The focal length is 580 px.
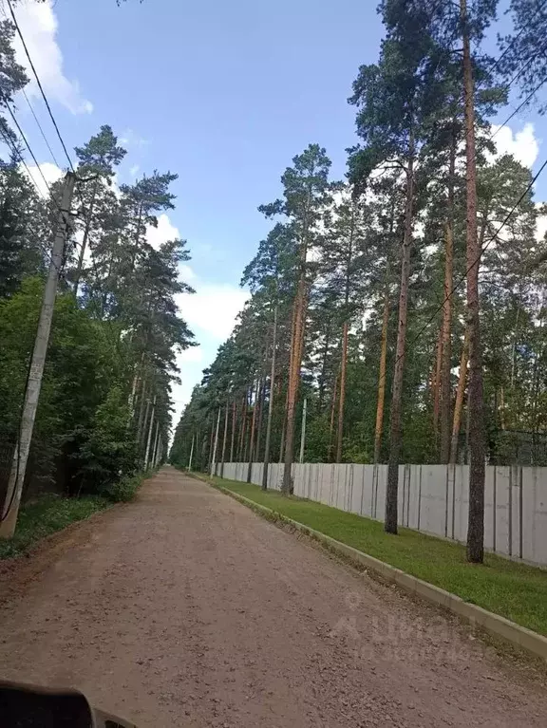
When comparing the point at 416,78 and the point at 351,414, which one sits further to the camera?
the point at 351,414

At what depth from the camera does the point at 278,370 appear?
48344 mm

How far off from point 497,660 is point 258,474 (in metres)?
45.6

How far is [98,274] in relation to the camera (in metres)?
31.7

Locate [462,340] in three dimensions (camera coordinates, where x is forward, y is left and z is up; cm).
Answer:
(3073, -1001, 125)

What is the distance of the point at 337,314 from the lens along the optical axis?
1312 inches

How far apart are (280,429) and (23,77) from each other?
1851 inches

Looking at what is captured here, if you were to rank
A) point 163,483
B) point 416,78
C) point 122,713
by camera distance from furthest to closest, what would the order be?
point 163,483 → point 416,78 → point 122,713

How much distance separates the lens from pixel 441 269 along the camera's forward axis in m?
26.8

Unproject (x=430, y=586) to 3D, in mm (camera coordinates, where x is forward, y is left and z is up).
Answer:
(8688, -2347, -3319)

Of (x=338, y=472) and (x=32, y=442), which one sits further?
(x=338, y=472)

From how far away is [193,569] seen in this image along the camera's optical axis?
9.48m

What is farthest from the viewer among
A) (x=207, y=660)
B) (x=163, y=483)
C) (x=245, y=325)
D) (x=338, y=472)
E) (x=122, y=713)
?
(x=245, y=325)

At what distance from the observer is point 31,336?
1714 cm

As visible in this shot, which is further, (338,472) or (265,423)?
(265,423)

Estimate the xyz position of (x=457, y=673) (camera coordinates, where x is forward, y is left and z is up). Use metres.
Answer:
(5.35, -1.69, -2.85)

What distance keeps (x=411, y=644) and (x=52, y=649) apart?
3.59 m

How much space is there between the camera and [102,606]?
6.81 m

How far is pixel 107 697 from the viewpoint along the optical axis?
410 centimetres

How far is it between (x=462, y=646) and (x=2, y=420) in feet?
33.8

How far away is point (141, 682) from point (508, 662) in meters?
3.69

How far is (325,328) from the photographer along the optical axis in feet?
153

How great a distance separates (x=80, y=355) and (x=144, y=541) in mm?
8637
